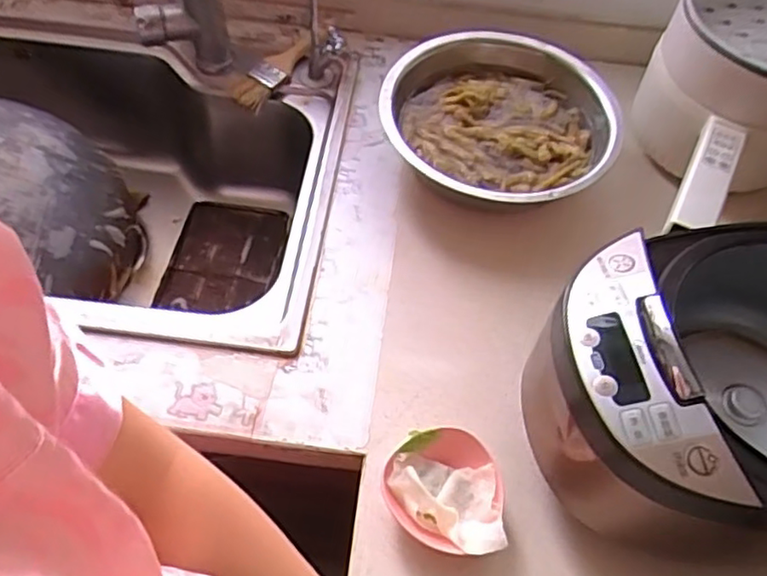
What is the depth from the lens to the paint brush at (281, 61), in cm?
79.4
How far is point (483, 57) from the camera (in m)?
0.685
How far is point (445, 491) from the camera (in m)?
0.505
